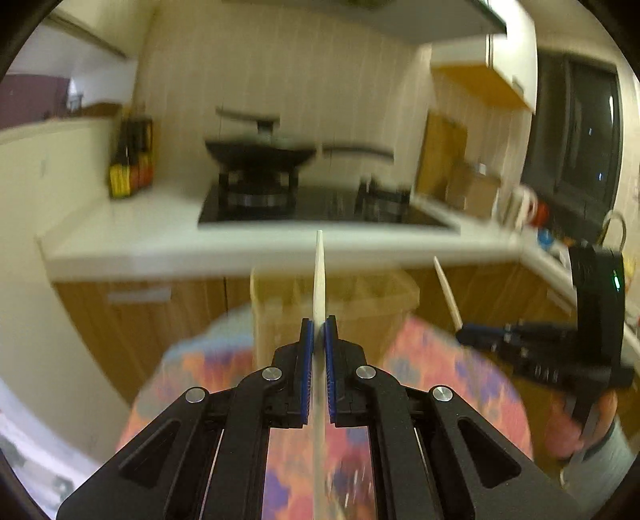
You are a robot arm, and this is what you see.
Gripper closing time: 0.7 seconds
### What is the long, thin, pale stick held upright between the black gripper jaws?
Chopstick

### What's the range from the camera to the pale chopstick near <319, 276>?
14.5 centimeters

### What's the distance between the pale chopstick near <319, 276> and the spot near <360, 296>?
18.0 centimeters

### For this image, is the camera closer to the black wok near <260, 152> or not, when compared with the spot near <360, 296>? Return a boolean.
false

### Give me the range from the camera to the white countertop near <132, 228>.
38.6 centimeters

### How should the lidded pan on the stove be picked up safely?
Hold it by its long handle and keep it level so the lid doesn't slide off.

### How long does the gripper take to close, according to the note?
0.7 seconds

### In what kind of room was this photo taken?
It was taken in a kitchen.

